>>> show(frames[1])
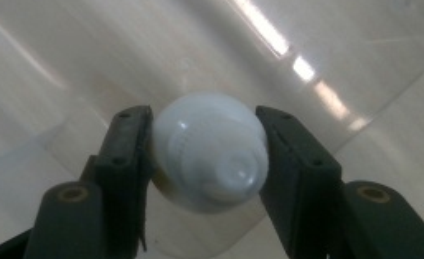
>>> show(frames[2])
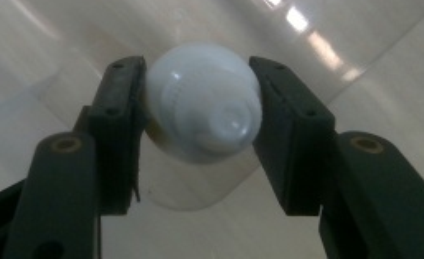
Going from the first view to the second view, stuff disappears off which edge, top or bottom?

Top

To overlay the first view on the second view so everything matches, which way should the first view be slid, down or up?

Up

